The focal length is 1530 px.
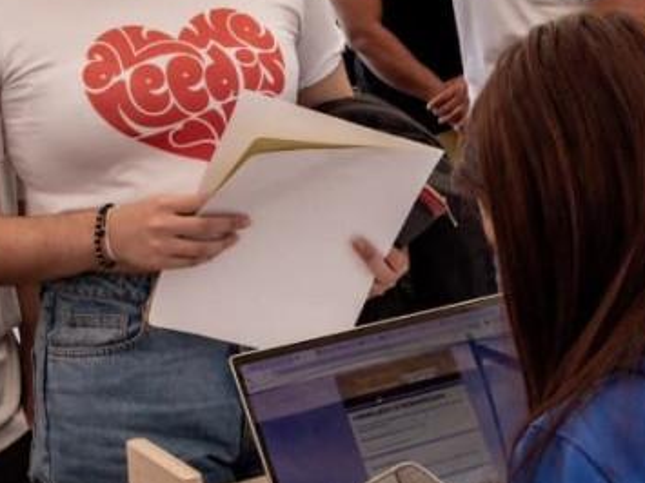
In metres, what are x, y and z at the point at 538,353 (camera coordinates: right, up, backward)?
(0.16, -0.08, -1.13)

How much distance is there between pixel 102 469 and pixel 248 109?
0.55m

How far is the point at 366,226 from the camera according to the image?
1.79m

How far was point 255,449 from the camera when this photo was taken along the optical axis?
6.46ft

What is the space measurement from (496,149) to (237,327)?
0.76 metres

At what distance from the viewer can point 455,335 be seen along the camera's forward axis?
170 centimetres

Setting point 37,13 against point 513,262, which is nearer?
point 513,262

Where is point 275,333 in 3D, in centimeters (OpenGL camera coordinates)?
(-5, -11, -181)

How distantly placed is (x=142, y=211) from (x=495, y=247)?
682 millimetres

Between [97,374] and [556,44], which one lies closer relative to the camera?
[556,44]

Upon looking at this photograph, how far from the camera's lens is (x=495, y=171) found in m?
1.09

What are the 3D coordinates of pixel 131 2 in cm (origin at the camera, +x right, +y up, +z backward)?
(-23, 29, -183)

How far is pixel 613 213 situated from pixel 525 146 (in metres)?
0.08

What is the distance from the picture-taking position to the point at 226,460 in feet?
6.35

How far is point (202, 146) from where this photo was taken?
183 cm

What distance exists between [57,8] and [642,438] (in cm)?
104

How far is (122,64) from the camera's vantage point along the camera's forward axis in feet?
5.83

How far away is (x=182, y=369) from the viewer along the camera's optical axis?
185 centimetres

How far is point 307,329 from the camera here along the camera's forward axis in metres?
1.82

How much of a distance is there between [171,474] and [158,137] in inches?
16.1
